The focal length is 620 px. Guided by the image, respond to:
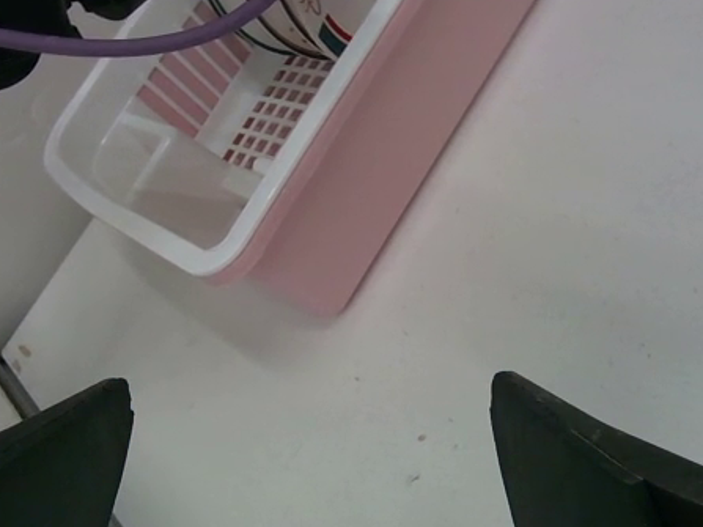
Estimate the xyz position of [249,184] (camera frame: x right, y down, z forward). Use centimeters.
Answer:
(-9.1, -6.9, 55.7)

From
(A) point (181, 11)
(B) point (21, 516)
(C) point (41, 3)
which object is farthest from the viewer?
(A) point (181, 11)

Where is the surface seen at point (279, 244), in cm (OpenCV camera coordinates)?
(-4.6, -1.1, 39.4)

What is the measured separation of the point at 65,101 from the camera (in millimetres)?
732

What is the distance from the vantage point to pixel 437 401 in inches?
16.10

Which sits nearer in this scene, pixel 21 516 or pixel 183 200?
pixel 21 516

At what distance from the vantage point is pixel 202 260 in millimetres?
367

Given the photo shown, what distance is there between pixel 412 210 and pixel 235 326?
0.18 metres

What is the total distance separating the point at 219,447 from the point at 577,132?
361mm

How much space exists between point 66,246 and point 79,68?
0.22 m

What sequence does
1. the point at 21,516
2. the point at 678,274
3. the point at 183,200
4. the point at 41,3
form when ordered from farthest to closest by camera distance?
the point at 183,200, the point at 678,274, the point at 41,3, the point at 21,516

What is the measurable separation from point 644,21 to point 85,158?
0.47m

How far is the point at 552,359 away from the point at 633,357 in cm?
4.6

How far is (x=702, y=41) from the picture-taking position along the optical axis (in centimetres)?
43.7

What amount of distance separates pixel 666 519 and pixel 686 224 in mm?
360

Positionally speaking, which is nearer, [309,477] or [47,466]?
[47,466]

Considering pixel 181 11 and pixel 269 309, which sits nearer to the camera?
pixel 269 309

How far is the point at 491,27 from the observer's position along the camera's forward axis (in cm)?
48.7

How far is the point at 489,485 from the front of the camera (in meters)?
0.37

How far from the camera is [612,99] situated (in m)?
0.45

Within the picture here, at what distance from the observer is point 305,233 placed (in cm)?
40.9

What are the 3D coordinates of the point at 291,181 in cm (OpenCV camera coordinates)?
(-3.5, -4.7, 36.9)

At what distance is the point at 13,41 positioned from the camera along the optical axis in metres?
0.26
